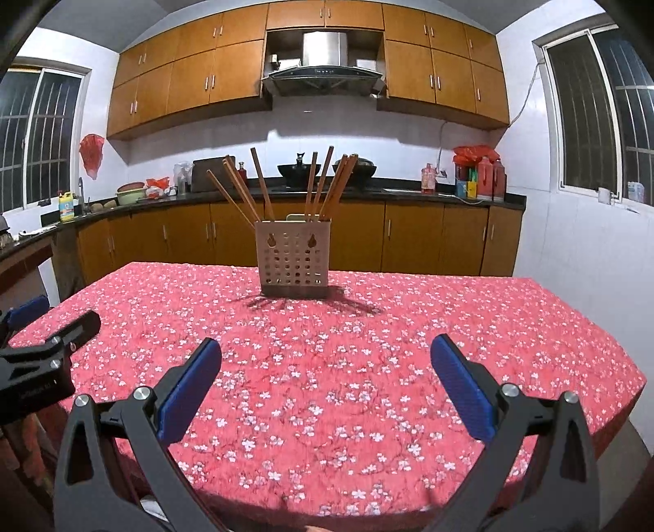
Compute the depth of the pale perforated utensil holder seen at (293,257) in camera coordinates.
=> 446 millimetres
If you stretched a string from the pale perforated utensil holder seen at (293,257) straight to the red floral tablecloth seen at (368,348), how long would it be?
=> 208 millimetres
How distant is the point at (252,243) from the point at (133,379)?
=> 1458 millimetres
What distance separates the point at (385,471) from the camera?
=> 157 millimetres
